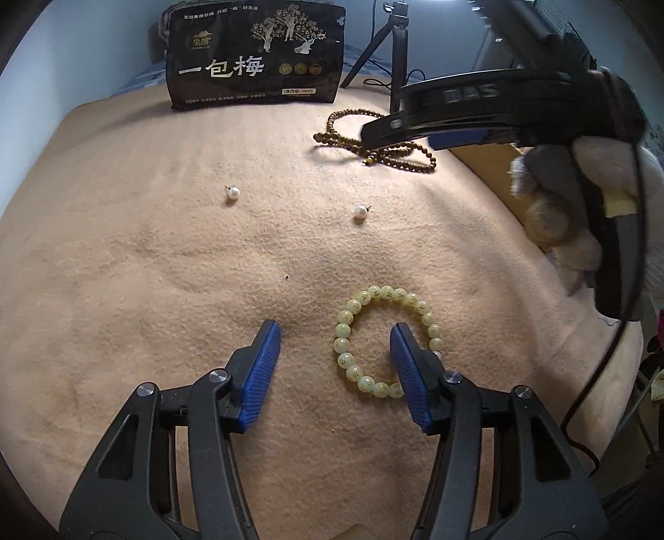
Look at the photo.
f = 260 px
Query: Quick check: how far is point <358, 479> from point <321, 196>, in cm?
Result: 17.5 cm
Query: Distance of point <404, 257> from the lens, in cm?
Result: 15.9 cm
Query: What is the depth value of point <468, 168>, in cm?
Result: 26.3 cm
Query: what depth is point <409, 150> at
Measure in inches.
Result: 9.8 in
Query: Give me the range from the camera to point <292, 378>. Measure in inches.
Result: 4.2 in
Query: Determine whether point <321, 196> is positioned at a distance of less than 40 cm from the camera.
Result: yes
